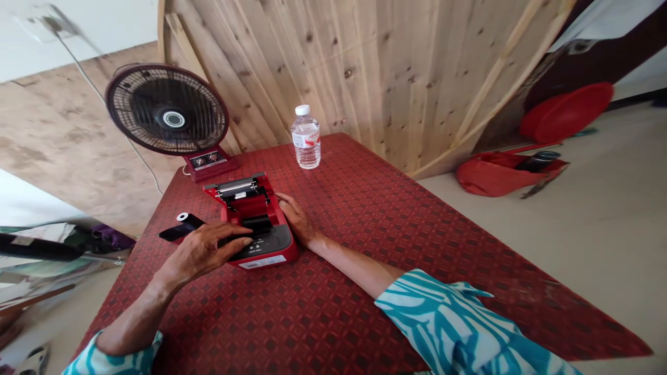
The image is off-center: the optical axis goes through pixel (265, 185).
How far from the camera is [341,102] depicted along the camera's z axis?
0.73m

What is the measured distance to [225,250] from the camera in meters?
0.23

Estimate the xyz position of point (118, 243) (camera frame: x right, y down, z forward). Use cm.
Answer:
(-107.9, 56.5, 123.0)

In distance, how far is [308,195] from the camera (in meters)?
0.44

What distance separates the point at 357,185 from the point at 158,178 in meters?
0.95

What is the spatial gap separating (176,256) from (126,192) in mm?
1018

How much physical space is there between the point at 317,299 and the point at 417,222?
266mm

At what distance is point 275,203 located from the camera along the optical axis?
1.085ft

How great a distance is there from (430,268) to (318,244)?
177mm

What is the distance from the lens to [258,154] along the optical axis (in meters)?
0.67

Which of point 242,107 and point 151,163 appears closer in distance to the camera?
point 242,107

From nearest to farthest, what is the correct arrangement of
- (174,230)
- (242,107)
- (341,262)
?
(341,262), (174,230), (242,107)

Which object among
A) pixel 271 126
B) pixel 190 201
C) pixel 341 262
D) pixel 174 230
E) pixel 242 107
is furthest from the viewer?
pixel 271 126

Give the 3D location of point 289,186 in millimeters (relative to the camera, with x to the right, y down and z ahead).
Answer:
(70, 4, 479)

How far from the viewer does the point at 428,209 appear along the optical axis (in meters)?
0.34

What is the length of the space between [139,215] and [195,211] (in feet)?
3.02

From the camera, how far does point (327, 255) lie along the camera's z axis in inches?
10.94

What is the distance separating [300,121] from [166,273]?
449 millimetres

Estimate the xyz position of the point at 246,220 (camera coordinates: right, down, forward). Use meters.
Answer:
(-0.040, 0.097, 0.353)

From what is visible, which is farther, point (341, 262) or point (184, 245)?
point (341, 262)

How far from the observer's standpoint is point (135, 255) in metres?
0.41

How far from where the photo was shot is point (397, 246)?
30.0 centimetres

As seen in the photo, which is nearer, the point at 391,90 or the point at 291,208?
the point at 291,208
